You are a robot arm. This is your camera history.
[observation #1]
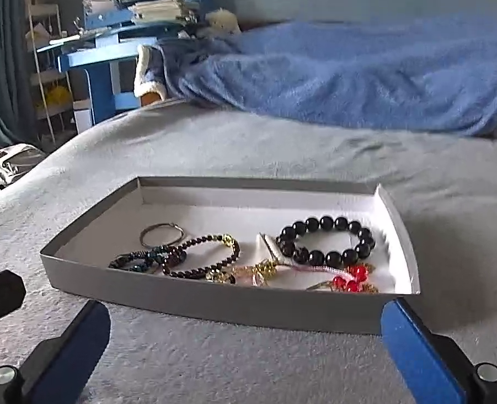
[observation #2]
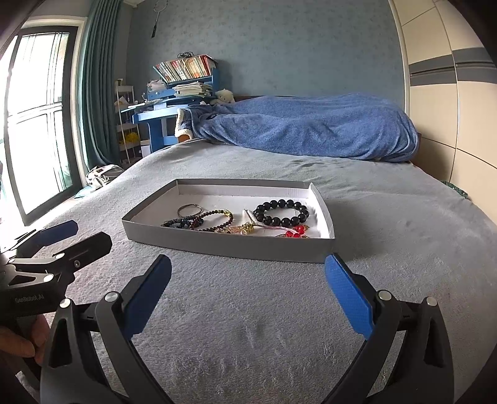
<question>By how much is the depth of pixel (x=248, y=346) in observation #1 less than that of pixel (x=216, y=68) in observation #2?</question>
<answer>50.6 in</answer>
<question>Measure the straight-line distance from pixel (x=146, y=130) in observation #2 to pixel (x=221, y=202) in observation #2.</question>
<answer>79.1 in</answer>
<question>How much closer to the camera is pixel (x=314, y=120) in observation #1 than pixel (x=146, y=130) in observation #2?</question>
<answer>36.5 in</answer>
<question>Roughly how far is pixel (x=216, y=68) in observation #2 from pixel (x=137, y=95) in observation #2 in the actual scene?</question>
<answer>40.7 in</answer>
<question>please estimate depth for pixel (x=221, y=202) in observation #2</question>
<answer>14.5 in</answer>
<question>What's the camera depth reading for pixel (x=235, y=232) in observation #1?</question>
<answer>13.3 in</answer>
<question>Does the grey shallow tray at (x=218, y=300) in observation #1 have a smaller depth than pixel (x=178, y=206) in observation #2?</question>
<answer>yes</answer>
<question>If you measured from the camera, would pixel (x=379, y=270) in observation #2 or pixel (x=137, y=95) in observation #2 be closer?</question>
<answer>pixel (x=379, y=270) in observation #2</answer>
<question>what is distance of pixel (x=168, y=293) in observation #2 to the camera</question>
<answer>6.7 in</answer>
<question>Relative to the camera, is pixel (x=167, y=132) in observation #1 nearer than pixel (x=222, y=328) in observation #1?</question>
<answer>no</answer>
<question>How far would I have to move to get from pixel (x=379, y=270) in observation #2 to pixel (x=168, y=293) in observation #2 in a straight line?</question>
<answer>9.6 in</answer>
